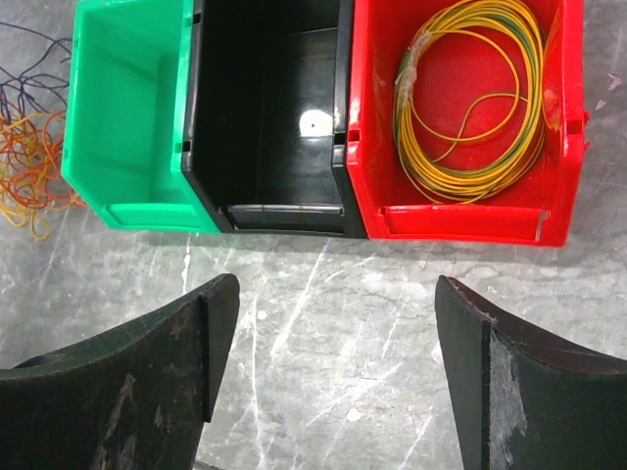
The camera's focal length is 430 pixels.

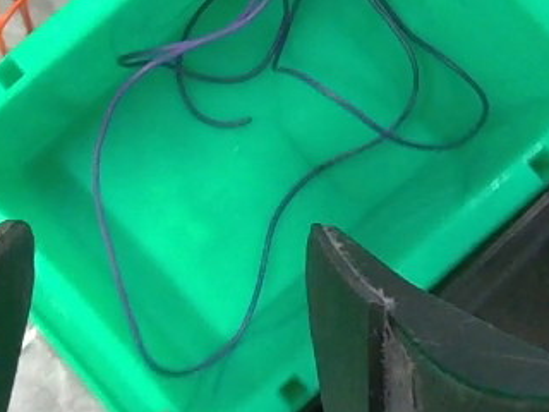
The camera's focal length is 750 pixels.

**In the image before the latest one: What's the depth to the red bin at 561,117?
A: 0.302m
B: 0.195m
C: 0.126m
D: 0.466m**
B

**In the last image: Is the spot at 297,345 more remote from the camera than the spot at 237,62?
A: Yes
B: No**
B

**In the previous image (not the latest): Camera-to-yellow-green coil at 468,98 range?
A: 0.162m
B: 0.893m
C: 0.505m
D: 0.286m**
D

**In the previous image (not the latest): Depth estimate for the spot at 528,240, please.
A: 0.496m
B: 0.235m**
B

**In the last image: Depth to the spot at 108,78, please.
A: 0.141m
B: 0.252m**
B

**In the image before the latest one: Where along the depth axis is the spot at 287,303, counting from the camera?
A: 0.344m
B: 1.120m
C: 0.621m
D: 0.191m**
A

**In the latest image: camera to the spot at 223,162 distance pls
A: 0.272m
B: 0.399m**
A

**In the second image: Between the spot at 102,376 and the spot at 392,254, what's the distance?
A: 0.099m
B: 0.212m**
A

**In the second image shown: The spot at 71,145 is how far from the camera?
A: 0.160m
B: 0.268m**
B

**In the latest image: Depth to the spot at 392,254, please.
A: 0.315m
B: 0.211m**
B

